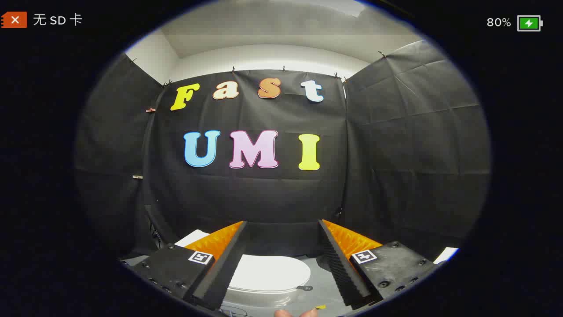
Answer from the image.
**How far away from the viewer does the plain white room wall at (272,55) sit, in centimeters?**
The depth is 117.0 cm.

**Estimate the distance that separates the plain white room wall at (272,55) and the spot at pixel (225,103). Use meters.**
0.898 m

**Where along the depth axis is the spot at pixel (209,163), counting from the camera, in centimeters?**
The depth is 100.5 cm.

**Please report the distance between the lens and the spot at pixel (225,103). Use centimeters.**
I'd say 106.2 cm.

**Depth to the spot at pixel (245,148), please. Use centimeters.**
Depth: 104.6 cm.

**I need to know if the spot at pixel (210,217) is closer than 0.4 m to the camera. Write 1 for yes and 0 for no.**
0

